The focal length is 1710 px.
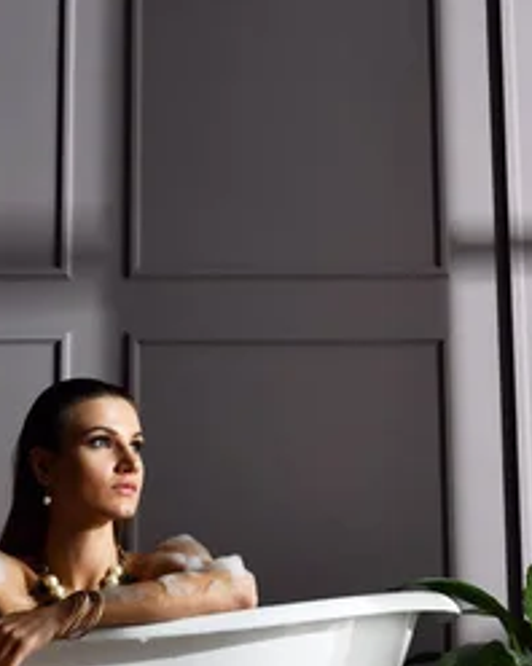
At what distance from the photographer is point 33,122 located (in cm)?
278

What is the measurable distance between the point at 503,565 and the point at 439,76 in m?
0.80

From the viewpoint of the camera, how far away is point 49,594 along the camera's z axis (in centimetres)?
203

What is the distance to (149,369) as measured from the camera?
2.67 metres

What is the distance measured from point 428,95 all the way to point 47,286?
2.29 ft

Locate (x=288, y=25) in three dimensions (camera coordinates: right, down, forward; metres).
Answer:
(0.04, -0.51, 2.83)

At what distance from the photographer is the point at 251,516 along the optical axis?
8.58ft

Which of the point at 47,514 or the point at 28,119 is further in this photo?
the point at 28,119

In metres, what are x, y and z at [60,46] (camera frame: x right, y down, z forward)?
(-0.34, -0.47, 2.81)

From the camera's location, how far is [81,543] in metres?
2.08

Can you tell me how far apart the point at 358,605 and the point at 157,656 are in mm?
238

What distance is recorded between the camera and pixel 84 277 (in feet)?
8.89

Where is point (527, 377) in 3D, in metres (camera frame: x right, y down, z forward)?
(0.41, 0.07, 2.69)

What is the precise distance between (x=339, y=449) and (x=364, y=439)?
42 mm

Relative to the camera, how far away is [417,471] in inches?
104

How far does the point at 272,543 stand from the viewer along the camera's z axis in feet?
8.55

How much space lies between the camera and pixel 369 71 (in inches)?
111

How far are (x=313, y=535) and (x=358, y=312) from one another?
364 millimetres

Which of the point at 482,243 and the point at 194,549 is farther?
the point at 482,243

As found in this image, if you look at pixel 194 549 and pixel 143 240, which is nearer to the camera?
pixel 194 549

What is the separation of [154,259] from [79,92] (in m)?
0.31
